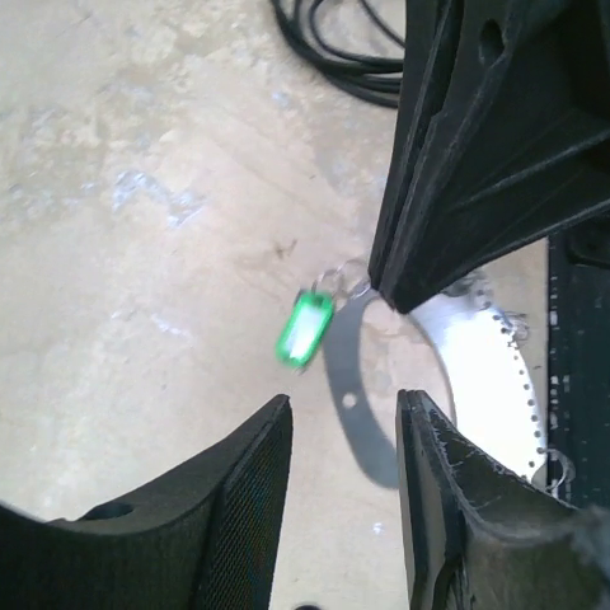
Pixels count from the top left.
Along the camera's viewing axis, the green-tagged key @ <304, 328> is 32.5 centimetres out.
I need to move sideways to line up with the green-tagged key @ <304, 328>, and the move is 3.7 centimetres left.
